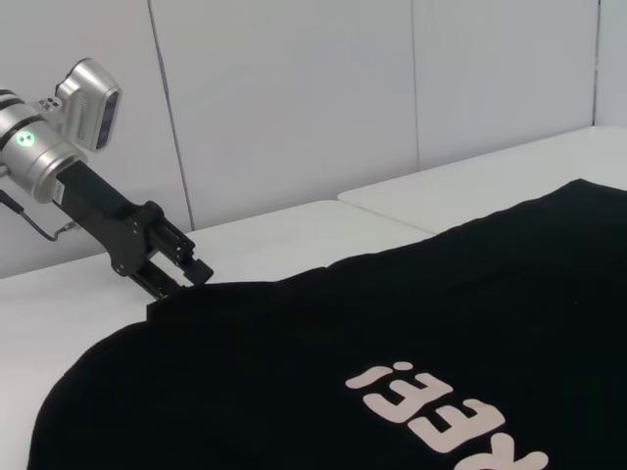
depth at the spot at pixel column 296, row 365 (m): 0.43
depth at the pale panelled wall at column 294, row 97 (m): 0.85
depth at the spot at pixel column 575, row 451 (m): 0.32
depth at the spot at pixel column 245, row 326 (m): 0.49
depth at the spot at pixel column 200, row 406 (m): 0.39
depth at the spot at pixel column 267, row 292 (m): 0.55
